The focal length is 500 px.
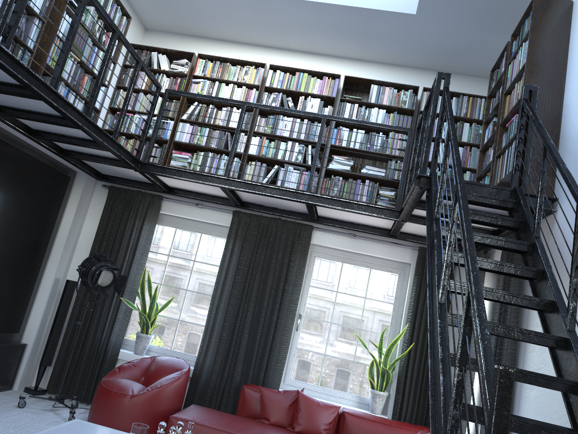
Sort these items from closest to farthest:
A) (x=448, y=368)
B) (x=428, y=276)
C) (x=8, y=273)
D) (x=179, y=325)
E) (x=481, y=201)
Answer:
1. (x=448, y=368)
2. (x=428, y=276)
3. (x=481, y=201)
4. (x=8, y=273)
5. (x=179, y=325)

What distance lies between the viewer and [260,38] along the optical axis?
614cm

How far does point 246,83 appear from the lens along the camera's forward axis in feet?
19.3

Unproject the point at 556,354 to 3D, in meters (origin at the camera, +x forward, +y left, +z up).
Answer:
(2.31, -1.24, -0.73)

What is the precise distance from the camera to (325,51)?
6111mm

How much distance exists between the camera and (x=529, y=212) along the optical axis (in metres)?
3.10

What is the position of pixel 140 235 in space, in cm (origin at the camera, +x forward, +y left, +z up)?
(576, 171, -45)

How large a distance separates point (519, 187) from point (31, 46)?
3.95 meters

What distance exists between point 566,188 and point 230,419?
3328 mm

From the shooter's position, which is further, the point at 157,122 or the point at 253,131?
the point at 253,131

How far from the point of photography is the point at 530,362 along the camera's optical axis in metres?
3.36

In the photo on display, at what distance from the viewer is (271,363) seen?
5268 millimetres

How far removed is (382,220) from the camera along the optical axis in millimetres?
5124

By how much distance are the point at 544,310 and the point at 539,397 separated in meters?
0.94

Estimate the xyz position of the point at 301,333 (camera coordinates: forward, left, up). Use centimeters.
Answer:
(552, -13, -150)

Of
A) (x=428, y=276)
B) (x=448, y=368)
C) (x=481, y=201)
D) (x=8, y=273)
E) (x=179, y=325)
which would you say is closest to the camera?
(x=448, y=368)

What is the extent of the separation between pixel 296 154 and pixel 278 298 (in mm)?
1596

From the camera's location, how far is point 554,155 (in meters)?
2.78

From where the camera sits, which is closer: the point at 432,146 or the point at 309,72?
the point at 432,146

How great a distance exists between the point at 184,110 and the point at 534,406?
459 cm

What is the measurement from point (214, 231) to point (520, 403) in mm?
3636

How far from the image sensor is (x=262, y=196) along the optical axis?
5316 millimetres

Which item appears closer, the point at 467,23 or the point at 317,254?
the point at 467,23
